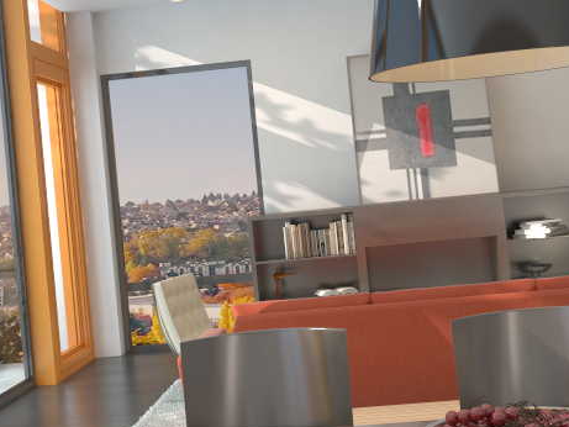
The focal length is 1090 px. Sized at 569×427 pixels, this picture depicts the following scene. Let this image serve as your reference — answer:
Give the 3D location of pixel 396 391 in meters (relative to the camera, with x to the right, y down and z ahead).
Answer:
(0.52, 0.83, 5.15)

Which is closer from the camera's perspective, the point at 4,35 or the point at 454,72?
the point at 454,72

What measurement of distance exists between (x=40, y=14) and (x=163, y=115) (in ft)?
4.77

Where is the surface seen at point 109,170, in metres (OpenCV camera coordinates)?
(-1.62, -0.40, 10.10)

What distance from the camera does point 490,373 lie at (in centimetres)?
313

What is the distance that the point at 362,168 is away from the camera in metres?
9.58

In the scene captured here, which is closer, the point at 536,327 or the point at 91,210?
the point at 536,327

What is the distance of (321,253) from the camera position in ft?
30.8

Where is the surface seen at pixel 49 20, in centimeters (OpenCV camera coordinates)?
(-211, -174, 975)

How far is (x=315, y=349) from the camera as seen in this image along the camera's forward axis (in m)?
3.17

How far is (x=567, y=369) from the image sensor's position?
123 inches

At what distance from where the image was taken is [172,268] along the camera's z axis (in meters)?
10.1

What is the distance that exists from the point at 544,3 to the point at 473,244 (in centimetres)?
715

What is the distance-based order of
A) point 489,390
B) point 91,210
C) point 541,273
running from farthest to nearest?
1. point 91,210
2. point 541,273
3. point 489,390

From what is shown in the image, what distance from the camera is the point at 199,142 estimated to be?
33.0 feet

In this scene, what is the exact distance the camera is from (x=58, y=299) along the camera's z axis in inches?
366

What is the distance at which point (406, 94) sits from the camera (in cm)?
964

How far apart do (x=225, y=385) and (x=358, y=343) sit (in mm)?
1978

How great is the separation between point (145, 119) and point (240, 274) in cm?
169

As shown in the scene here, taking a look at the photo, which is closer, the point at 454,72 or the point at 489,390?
the point at 454,72

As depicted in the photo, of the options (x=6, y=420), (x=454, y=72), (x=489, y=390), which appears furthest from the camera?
(x=6, y=420)

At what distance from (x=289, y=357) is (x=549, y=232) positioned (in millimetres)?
6261

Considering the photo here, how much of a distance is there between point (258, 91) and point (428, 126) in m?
1.58
